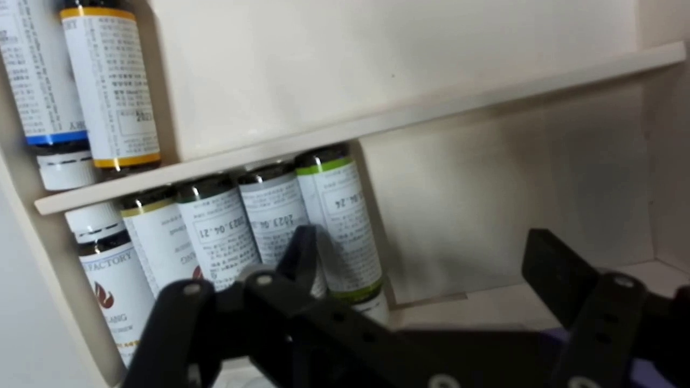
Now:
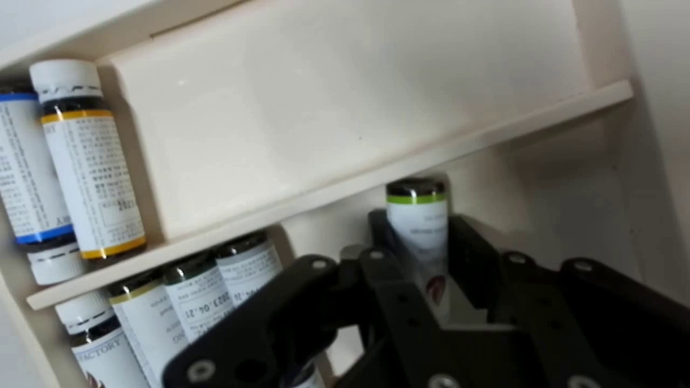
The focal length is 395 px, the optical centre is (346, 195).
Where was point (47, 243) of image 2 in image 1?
[58, 148]
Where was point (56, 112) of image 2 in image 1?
[77, 6]
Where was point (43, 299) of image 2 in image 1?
[52, 204]
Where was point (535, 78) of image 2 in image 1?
[583, 33]
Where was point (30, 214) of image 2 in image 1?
[43, 114]
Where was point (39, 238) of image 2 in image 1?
[50, 141]
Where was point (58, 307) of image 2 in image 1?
[68, 214]
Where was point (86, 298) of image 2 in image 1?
[97, 208]
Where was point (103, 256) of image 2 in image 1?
[117, 167]
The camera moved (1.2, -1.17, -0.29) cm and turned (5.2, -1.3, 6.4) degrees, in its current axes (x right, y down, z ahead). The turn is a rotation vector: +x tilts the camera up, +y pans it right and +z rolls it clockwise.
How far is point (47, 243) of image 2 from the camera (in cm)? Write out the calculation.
In image 1: (58, 148)
Lens distortion: small
Without the rotation = (58, 148) rotated by (-5.2, 1.3, -6.4) degrees = (71, 216)
Disparity in y = 216 − 243 = -27 px
Pixels from centre = 216 − 195 = 21 px
Depth = (focal length × move down − pixels from centre × move ahead) ÷ disparity = (395 × (-1.17) − 21 × (-0.29)) ÷ (-27) = (-462.15 − (-6.09)) ÷ (-27) = -456.06 ÷ (-27) = 16.9 cm
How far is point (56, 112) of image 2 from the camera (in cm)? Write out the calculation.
In image 1: (77, 6)
Lens distortion: small
Without the rotation = (77, 6) rotated by (-5.2, 1.3, -6.4) degrees = (82, 79)
Disparity in y = 79 − 112 = -33 px
Pixels from centre = 79 − 195 = -116 px
Depth = (focal length × move down − pixels from centre × move ahead) ÷ disparity = (395 × (-1.17) − (-116) × (-0.29)) ÷ (-33) = (-462.15 − 33.64) ÷ (-33) = -495.79 ÷ (-33) = 15.0 cm
